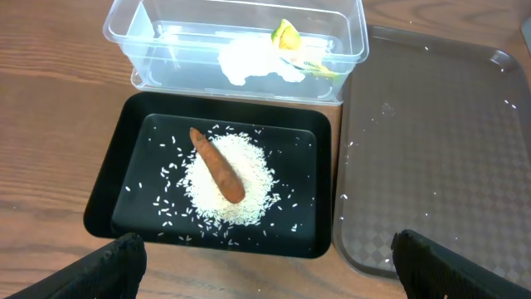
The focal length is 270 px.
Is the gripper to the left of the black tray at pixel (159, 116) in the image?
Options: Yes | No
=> No
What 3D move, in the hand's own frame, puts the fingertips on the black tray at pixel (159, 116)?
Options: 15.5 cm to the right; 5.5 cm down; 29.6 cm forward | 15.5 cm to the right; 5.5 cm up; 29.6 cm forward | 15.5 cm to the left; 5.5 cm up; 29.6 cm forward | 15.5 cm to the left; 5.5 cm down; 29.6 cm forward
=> 15.5 cm to the left; 5.5 cm down; 29.6 cm forward
